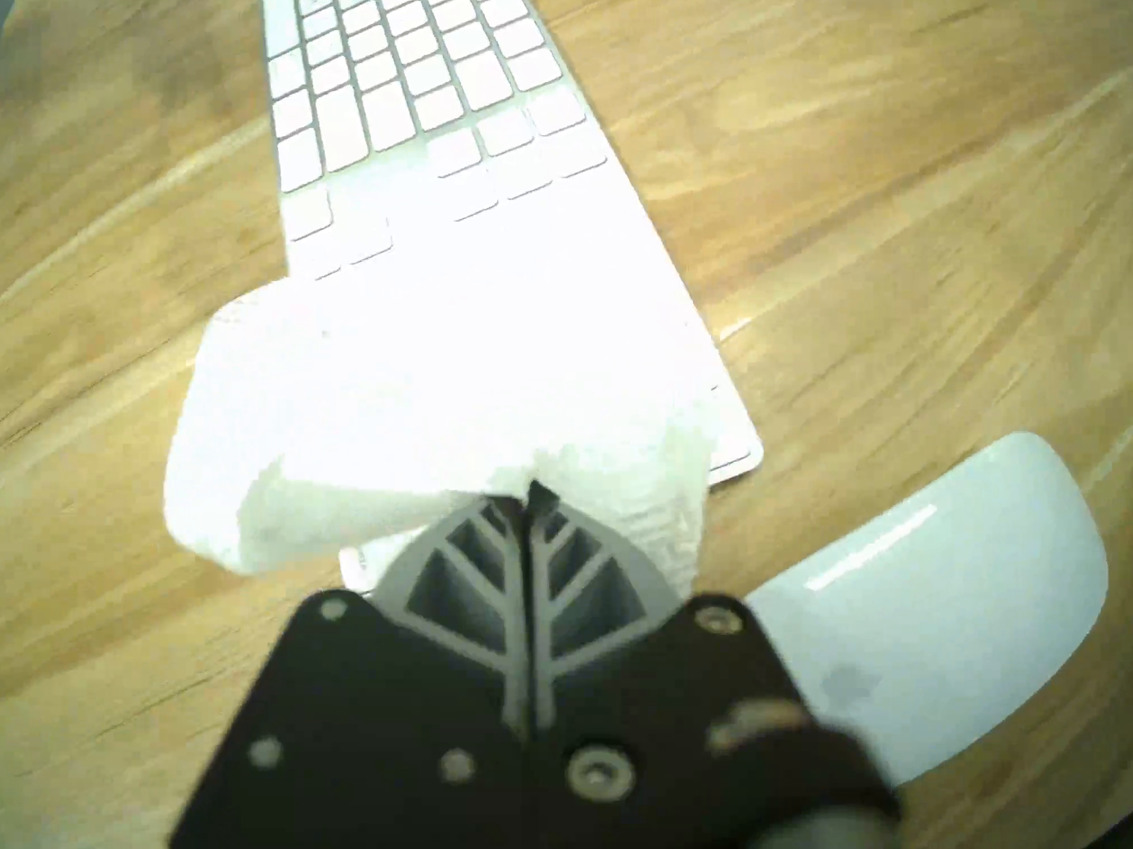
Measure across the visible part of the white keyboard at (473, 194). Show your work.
Real size ~ 10.6 cm
Endpoints: (316, 278), (599, 128)
Apparent size = sqrt((599 - 316)**2 + (278 - 128)**2) = 320 px
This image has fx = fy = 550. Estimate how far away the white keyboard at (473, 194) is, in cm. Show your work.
Distance = focal length * real size / apparent size = 550 * 10.6 / 320 = 18.2 cm
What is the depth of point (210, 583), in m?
0.151
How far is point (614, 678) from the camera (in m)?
0.059
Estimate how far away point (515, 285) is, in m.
0.161
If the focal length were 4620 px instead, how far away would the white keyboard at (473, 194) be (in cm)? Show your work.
Distance = focal length * real size / apparent size = 4620 * 10.6 / 320 = 153.0 cm
